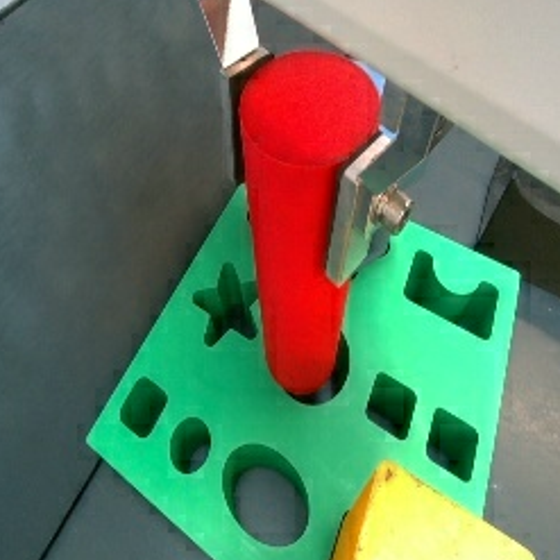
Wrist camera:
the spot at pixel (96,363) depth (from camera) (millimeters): 267
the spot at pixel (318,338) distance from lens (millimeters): 184
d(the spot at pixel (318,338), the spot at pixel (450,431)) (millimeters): 120
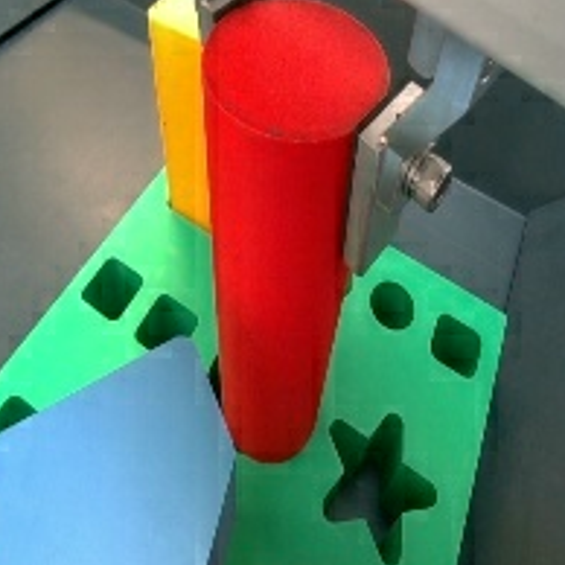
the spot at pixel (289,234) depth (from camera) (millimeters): 129
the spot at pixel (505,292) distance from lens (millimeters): 346
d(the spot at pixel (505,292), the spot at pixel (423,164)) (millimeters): 272
